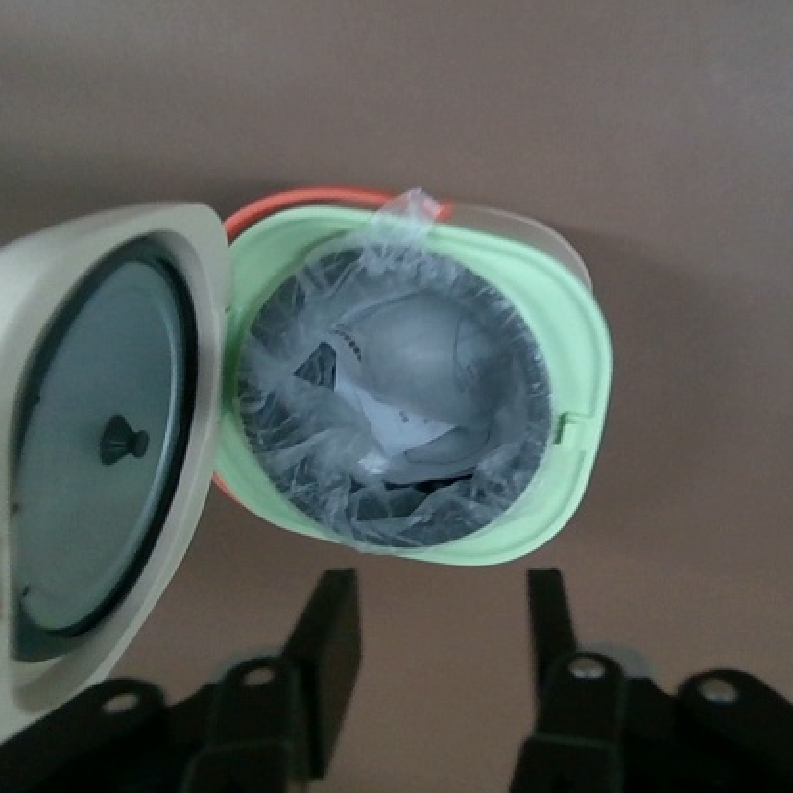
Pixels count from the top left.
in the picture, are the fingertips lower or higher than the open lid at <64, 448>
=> lower
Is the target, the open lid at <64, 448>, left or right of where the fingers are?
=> left
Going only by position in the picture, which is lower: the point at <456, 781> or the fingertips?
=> the point at <456, 781>
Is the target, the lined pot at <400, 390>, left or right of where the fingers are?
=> left
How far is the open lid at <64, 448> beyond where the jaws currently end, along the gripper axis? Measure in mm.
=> 92
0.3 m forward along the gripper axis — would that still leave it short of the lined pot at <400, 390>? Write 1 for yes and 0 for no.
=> 0
